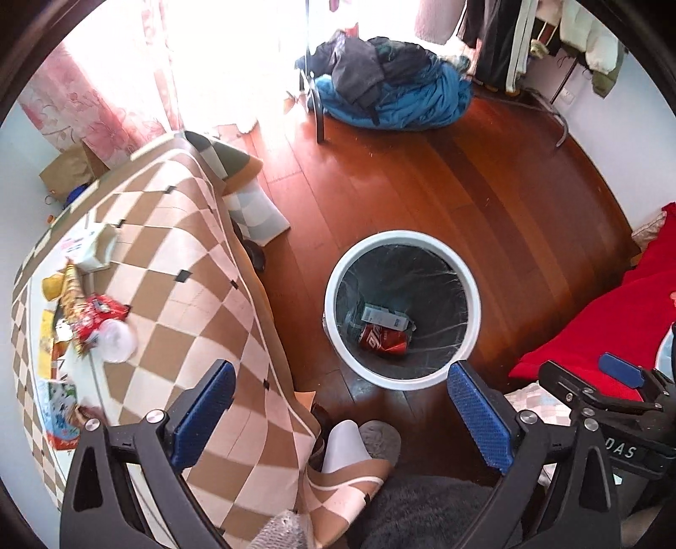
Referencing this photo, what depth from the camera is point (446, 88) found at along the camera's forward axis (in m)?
0.624

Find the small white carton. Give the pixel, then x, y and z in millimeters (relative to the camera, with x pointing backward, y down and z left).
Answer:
(385,316), at (-585, 68, -105)

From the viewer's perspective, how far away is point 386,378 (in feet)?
1.135

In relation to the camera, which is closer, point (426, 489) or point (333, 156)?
point (426, 489)

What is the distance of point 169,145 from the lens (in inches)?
10.31

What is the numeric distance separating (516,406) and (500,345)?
12.61 inches

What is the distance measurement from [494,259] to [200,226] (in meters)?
0.758

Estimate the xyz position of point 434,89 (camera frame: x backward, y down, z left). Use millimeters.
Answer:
(-632, -652, -313)

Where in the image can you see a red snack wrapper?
(99,315)

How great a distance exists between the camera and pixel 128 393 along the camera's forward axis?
17.3 cm

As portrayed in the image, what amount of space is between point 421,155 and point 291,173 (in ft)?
1.467

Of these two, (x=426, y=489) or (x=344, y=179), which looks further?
(x=344, y=179)

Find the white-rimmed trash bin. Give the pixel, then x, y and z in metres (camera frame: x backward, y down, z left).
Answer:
(472, 296), at (-0.375, 0.015, -0.212)

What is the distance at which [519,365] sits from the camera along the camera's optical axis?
19.65 inches

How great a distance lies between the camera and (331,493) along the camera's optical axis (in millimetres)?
250

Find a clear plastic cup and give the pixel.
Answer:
[115,340]

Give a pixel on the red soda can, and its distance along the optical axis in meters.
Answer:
(385, 340), 0.561 meters

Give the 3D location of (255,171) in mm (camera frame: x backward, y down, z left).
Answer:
(-469, -233, 169)

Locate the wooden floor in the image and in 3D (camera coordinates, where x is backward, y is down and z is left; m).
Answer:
(443, 190), at (-0.749, -0.310, -0.334)

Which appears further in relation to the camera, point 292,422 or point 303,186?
point 303,186

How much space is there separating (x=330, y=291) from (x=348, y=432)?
304mm

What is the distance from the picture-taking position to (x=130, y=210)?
23.1 cm

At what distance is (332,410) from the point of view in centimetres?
56.7
